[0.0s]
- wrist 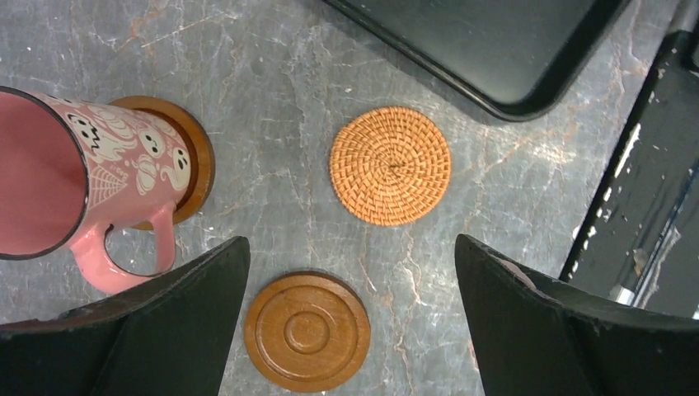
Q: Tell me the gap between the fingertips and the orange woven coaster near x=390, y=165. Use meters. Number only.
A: 0.153
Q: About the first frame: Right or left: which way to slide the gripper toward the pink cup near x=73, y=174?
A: left
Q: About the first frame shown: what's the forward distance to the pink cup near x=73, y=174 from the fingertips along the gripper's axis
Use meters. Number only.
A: 0.071
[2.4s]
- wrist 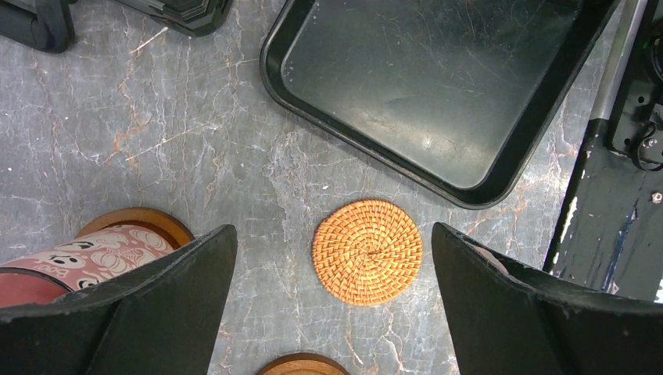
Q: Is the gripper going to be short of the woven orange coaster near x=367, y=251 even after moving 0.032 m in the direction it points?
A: yes
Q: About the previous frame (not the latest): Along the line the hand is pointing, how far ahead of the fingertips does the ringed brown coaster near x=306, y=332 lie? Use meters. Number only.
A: 0.028
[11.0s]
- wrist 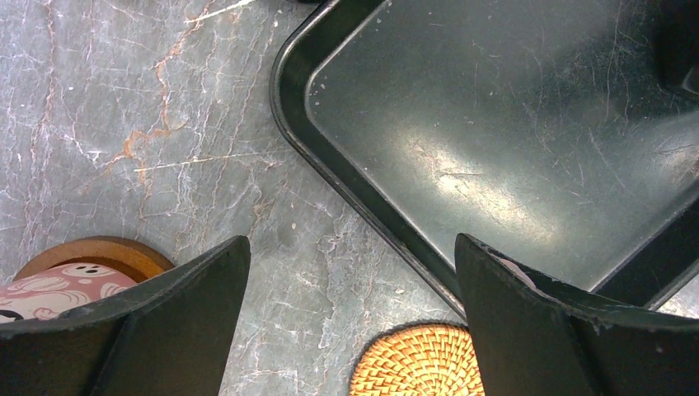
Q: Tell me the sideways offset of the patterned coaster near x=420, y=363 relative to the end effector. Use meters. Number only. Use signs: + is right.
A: +0.042
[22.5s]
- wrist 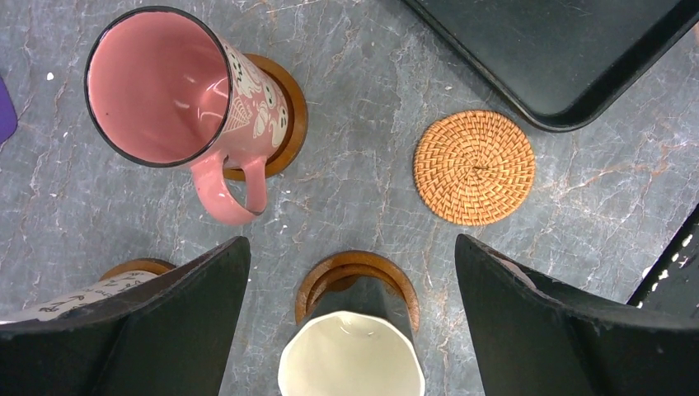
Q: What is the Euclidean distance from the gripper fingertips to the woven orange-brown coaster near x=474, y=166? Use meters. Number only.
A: 0.185
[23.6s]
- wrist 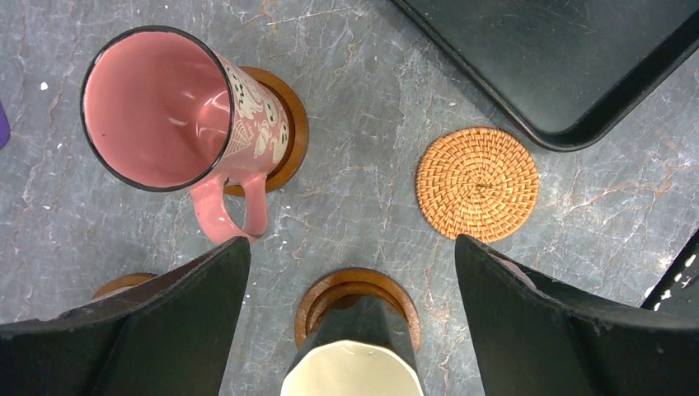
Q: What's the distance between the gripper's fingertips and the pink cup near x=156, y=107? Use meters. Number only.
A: 0.181
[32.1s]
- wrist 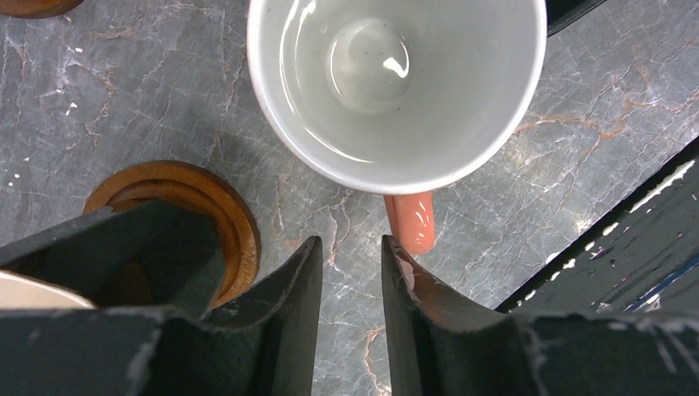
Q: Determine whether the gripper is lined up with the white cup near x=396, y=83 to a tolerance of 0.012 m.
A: no
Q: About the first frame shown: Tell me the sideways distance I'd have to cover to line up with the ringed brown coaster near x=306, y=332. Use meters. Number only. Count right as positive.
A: -0.040
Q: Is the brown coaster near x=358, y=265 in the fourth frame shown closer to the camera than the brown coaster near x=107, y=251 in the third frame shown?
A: no
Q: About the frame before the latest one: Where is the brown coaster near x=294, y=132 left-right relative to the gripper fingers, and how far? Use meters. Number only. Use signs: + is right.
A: -0.047
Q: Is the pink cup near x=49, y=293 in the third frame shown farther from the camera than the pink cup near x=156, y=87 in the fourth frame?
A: no
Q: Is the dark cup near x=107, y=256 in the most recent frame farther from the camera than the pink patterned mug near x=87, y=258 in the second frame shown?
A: no
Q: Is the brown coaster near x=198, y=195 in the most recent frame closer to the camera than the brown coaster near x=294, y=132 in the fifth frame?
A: yes
